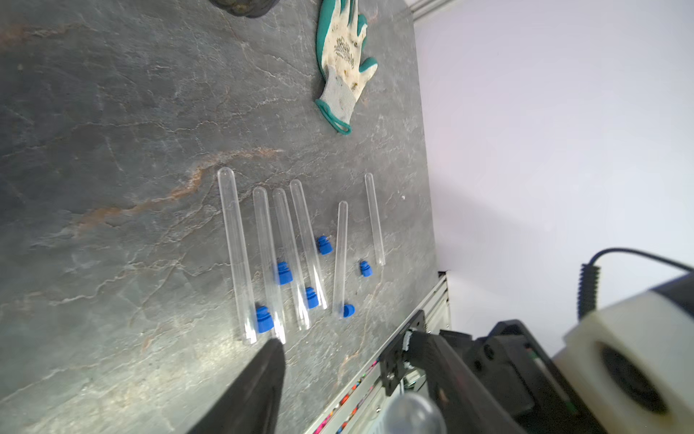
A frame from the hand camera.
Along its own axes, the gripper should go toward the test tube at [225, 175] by 11.0 cm to the left and 1.9 cm up.
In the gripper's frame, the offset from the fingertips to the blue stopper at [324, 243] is 3.2 cm to the left, 8.2 cm down and 19.7 cm forward.
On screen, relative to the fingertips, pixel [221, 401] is lower.
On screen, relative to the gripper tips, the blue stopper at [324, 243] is higher.
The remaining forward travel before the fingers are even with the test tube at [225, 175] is 14.4 cm.
